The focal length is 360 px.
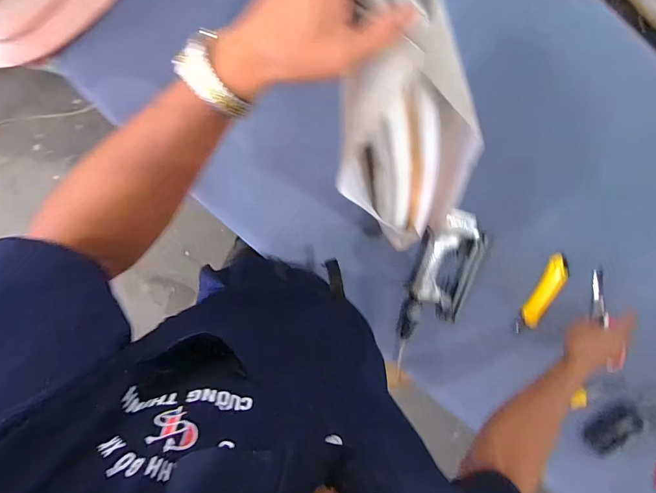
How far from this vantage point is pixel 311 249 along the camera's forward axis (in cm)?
68.5

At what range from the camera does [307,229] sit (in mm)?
681

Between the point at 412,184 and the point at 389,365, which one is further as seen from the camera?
the point at 389,365

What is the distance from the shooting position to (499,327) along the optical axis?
0.710 metres

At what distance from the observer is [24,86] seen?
4.993 ft

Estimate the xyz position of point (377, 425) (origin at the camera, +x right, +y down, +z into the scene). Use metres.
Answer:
(0.054, 0.189, 0.399)

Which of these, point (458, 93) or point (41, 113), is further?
point (41, 113)

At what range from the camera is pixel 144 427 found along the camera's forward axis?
0.224 metres

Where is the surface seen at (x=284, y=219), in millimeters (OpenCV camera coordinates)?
(-79, -53, 686)

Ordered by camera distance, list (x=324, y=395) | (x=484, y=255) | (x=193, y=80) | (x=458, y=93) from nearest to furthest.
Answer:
(x=193, y=80) → (x=458, y=93) → (x=324, y=395) → (x=484, y=255)

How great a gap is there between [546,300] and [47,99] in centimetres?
199.4

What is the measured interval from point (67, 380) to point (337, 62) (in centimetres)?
26.0

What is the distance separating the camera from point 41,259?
0.265 m

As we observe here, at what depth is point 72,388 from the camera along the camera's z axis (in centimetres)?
23.0

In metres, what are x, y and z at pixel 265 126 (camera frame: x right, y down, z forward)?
(-0.108, -0.211, 0.638)

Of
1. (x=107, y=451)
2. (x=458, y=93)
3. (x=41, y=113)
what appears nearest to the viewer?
(x=107, y=451)

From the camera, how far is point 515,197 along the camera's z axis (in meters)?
0.871

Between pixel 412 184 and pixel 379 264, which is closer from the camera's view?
pixel 412 184

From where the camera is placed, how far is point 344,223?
661 millimetres

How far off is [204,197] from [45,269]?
423 millimetres

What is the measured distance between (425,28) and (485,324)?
607mm

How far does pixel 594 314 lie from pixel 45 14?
104.2 cm

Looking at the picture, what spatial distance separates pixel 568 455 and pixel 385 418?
0.519m
